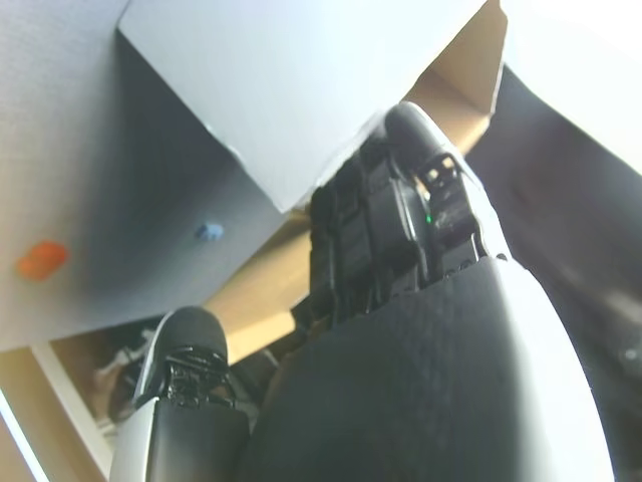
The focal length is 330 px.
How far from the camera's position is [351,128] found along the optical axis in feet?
0.452

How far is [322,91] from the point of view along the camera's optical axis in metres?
0.142

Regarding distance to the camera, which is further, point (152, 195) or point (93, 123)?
point (152, 195)

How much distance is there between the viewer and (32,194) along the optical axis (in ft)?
0.769

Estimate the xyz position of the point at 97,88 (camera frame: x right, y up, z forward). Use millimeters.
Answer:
(-161, 110, 213)

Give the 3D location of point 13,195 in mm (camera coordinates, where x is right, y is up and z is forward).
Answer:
(-232, 43, 225)

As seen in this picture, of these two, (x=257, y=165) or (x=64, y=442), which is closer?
(x=257, y=165)

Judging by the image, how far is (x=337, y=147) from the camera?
140mm

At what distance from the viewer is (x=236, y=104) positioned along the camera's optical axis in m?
0.160

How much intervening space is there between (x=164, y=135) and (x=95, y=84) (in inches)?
2.63

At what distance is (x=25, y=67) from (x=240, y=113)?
13.5cm

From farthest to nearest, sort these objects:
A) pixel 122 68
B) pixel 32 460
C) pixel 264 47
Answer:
1. pixel 32 460
2. pixel 122 68
3. pixel 264 47

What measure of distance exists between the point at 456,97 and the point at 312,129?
0.212 metres

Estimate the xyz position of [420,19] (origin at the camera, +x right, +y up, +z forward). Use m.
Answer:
(0.030, 0.092, 0.127)

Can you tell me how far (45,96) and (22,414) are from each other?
1.748ft

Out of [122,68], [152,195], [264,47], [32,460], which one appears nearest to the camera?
[264,47]

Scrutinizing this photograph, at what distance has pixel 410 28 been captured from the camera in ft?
0.421

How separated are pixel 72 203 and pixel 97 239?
5.5 cm

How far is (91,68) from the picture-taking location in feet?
0.662

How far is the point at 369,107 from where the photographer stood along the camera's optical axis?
134mm

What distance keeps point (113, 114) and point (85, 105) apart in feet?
0.063

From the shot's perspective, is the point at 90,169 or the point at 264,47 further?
the point at 90,169

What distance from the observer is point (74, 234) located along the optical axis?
28.8 centimetres
